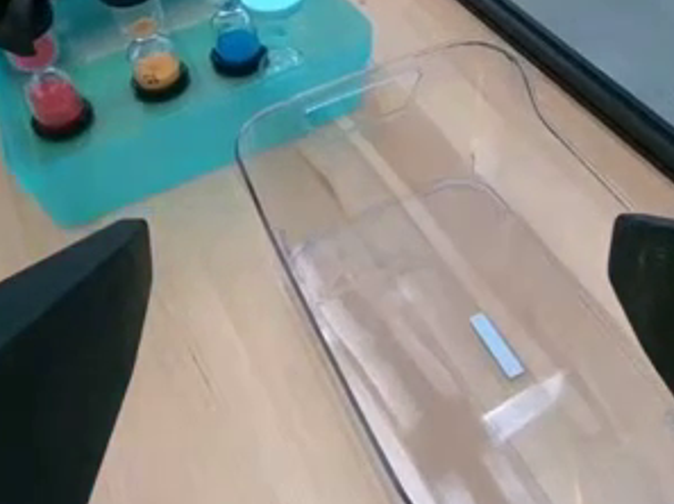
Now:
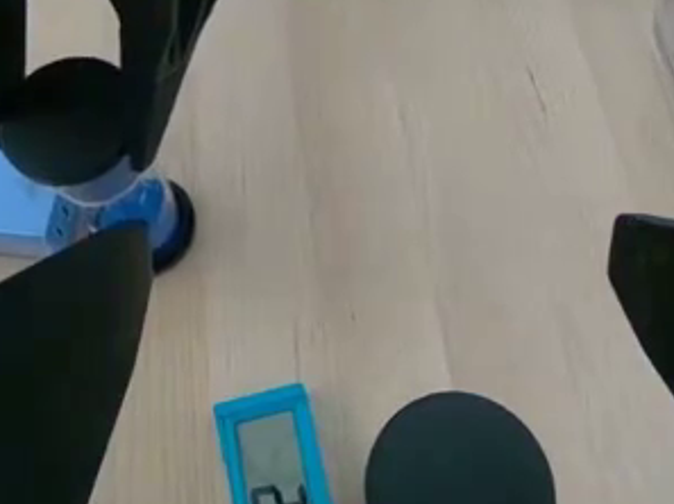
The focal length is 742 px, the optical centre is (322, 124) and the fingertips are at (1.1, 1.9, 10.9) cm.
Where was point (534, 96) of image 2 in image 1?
[199, 375]
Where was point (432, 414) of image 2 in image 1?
out of view
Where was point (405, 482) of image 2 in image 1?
out of view
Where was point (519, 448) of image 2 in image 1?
out of view
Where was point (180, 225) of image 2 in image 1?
out of view
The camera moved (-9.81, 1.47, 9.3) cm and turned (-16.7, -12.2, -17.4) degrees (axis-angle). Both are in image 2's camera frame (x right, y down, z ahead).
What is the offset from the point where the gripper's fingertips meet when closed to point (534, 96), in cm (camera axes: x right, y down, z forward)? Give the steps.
Match in image 1: (199, 375)
Lens distortion: small
Without the rotation = (199, 375) rotated by (16.7, 12.2, 17.4) degrees = (326, 128)
Disparity in x = 326 − 534 = -208 px
Pixels from centre = 326 − 322 = 4 px
Depth = (focal length × move right − pixels from centre × move ahead) ÷ disparity = (742 × (-9.81) − 4 × 9.3) ÷ (-208) = (-7279.02 − 37.2) ÷ (-208) = -7316.22 ÷ (-208) = 35.2 cm
Right of the camera = (x − centre x) × depth ÷ focal length = (534 − 322) × 35.2 ÷ 742 = 10.1 cm
Down from the camera = (y − centre y) × depth ÷ focal length = (96 − 124) × 35.2 ÷ 742 = -1.3 cm
Offset = (right, down, depth) − fingertips = (10.1, -1.3, 35.2) − (1.1, 1.9, 10.9) = (9.0, -3.2, 24.3) cm
If I closed now, would that point be between the fingertips? no
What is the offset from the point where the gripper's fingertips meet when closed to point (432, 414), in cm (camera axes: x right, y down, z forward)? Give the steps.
Match in image 1: out of view, so can't triangulate
Estimated depth ≈ 18.9 cm
Right of the camera = (x − centre x) × depth ÷ focal length = (432 − 322) × 18.9 ÷ 742 = 2.8 cm
Down from the camera = (y − centre y) × depth ÷ focal length = (414 − 124) × 18.9 ÷ 742 = 7.4 cm
Offset = (right, down, depth) − fingertips = (2.8, 7.4, 18.9) − (1.1, 1.9, 10.9) = (1.7, 5.5, 8.0) cm
If I closed now, would that point be between the fingertips? no
